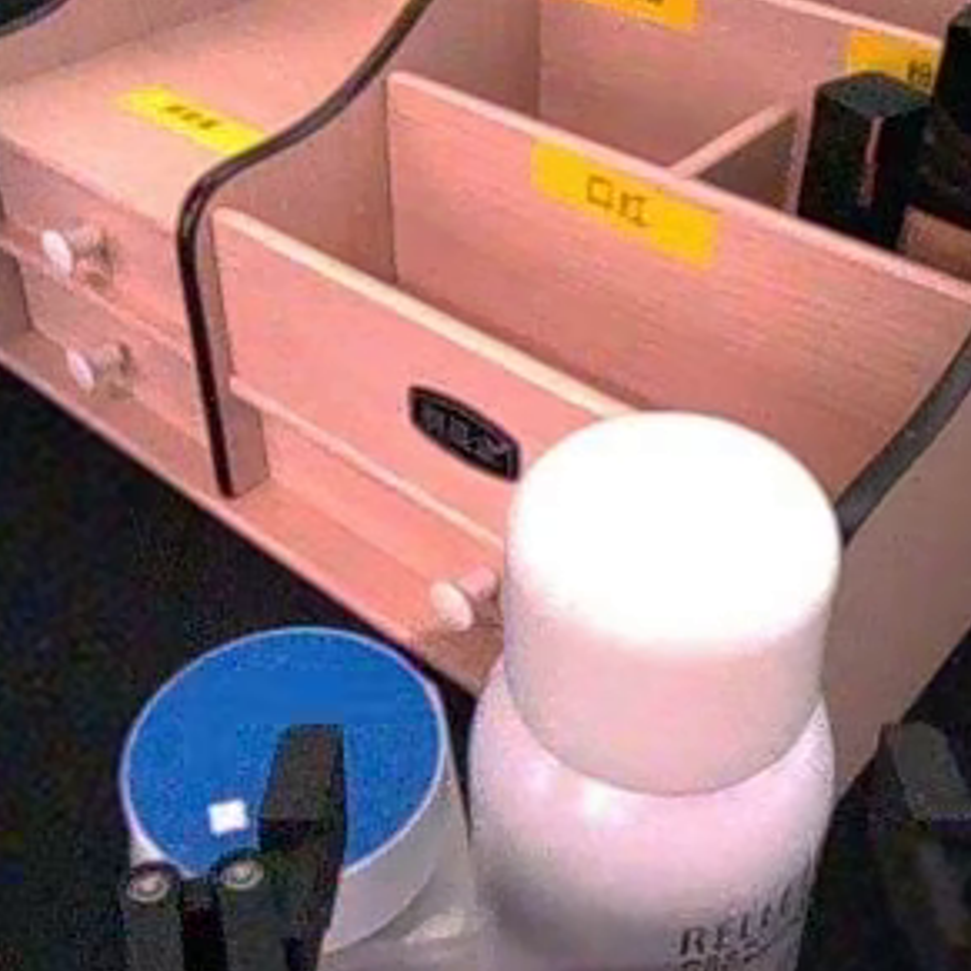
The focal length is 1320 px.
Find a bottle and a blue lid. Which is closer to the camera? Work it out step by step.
Bottle: at (649, 742), depth ≈ 13.4 cm
Blue lid: at (198, 752), depth ≈ 22.0 cm
Compare the depths: 13.4 < 22.0
Closer: bottle
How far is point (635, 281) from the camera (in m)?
0.298
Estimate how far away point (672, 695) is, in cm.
13.0
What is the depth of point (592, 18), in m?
0.350
